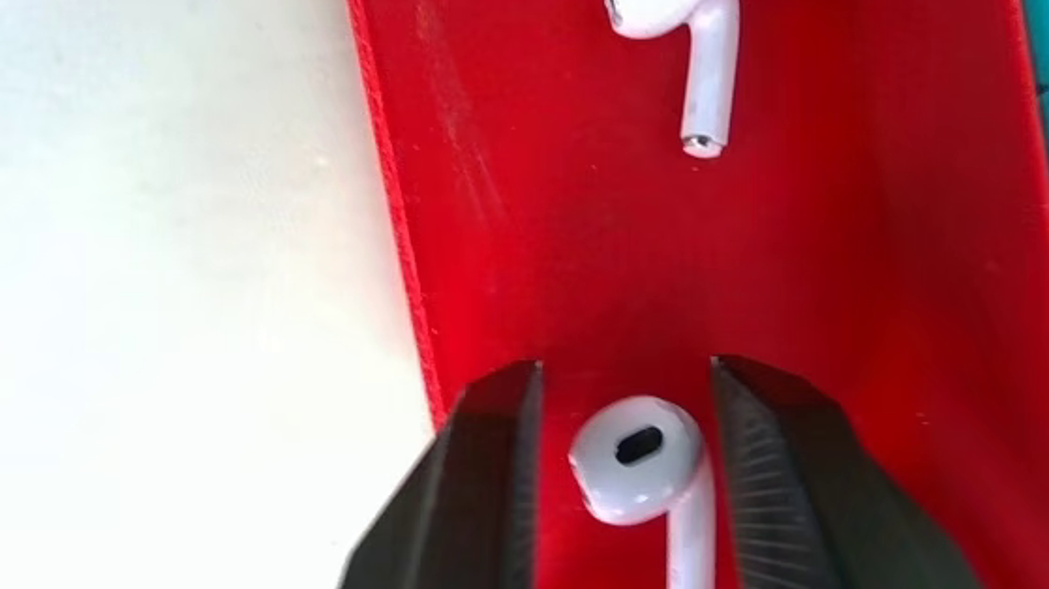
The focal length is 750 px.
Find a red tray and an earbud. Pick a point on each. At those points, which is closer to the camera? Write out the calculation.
Red tray: pixel (494, 32), depth ~ 11.7 cm
Earbud: pixel (640, 458), depth ~ 9.7 cm
Comparison: 9.7 < 11.7
Closer: earbud
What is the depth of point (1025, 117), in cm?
8.2
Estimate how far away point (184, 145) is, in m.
0.12
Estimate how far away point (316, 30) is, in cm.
12.2
